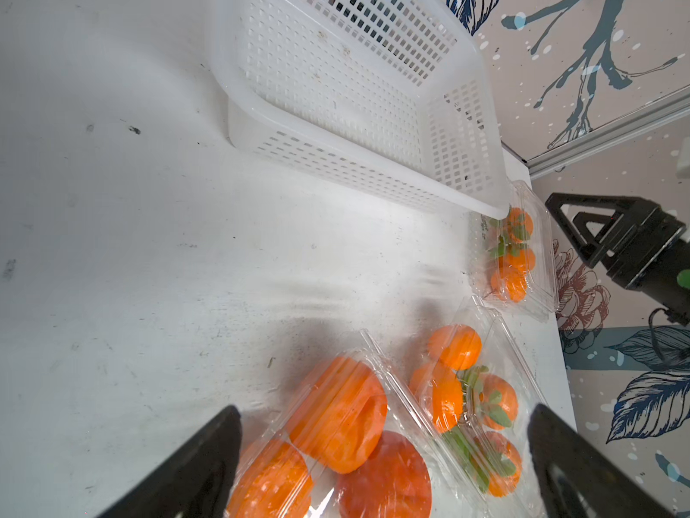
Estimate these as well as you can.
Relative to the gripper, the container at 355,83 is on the left.
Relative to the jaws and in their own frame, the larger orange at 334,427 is 3.3 cm to the left, 10.2 cm down and 6.5 cm forward.
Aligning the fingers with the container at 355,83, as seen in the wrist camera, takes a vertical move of 10.1 cm up.
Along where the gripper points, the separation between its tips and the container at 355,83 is 37.1 cm.
